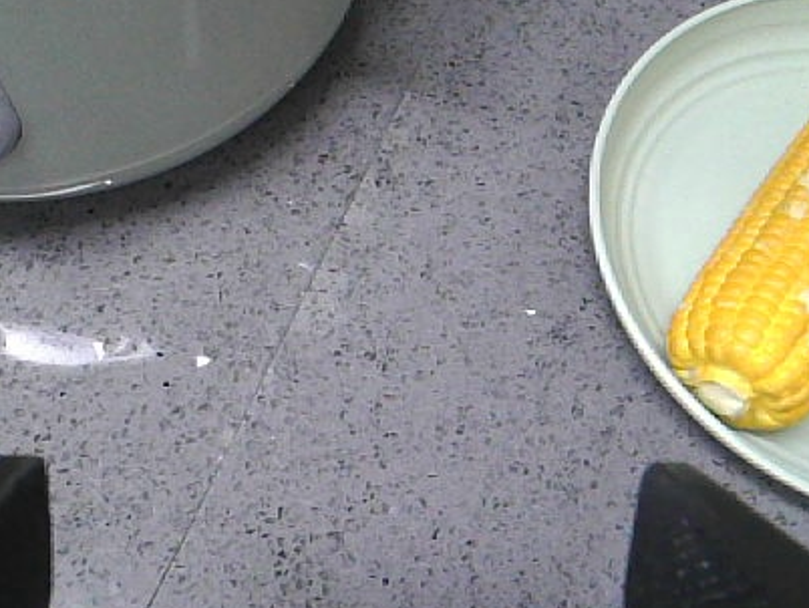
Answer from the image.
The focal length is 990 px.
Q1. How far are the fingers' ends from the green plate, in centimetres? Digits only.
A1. 28.7

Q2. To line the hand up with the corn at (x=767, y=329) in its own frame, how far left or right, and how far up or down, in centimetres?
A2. right: 11.7 / down: 4.2

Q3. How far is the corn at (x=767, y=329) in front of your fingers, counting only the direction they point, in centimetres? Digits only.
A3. 15.6

